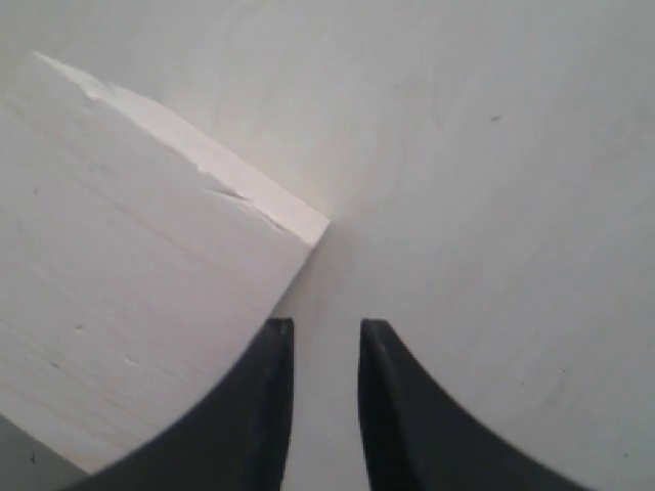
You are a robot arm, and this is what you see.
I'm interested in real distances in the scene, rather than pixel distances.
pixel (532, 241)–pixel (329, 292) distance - 80 millimeters
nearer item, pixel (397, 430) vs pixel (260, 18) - Pixel (397, 430)
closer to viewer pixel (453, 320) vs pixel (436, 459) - Pixel (436, 459)
